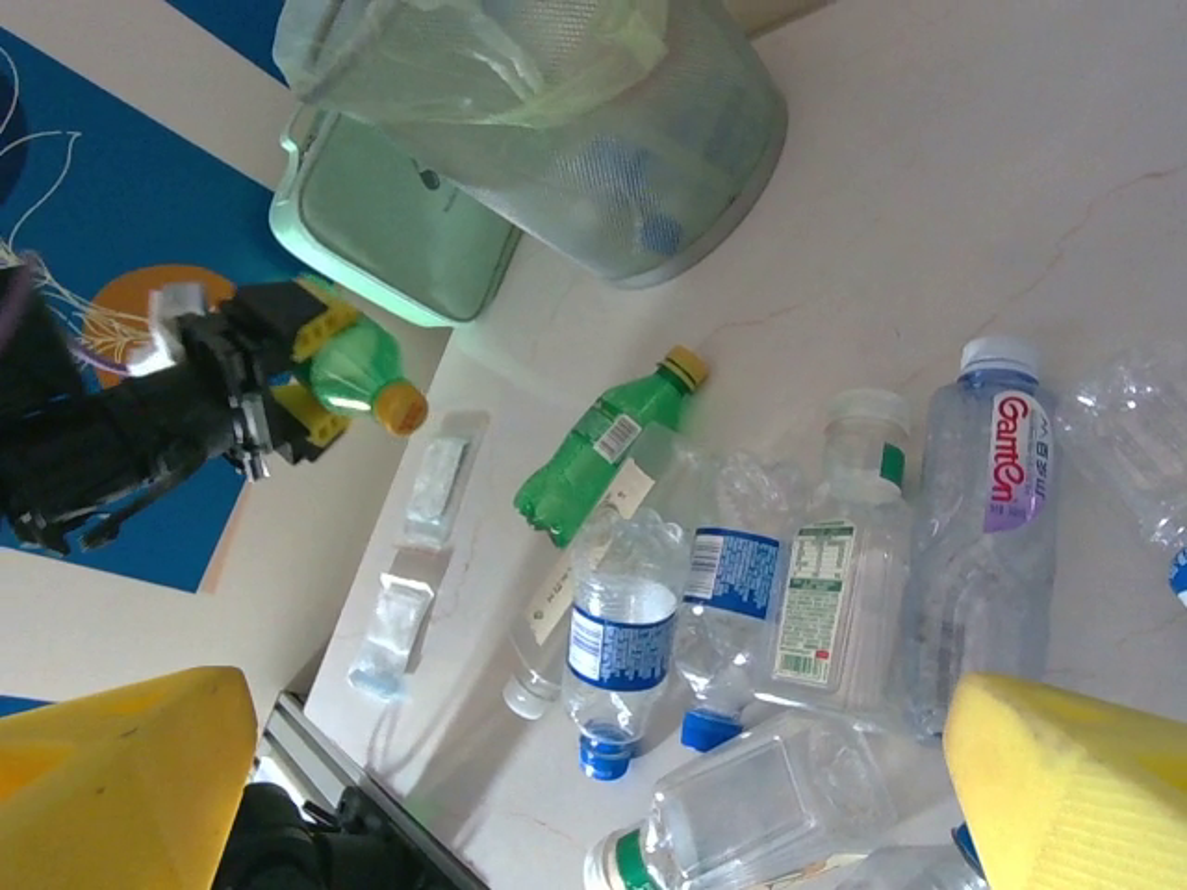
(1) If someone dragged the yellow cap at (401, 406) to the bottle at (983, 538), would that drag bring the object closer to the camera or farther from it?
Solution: Closer
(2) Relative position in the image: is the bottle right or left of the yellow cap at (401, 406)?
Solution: Right
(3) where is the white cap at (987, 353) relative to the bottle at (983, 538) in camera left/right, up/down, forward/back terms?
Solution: Right: 0.022 metres / up: 0.080 metres / forward: 0.038 metres
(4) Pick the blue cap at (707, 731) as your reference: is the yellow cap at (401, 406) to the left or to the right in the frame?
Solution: Left
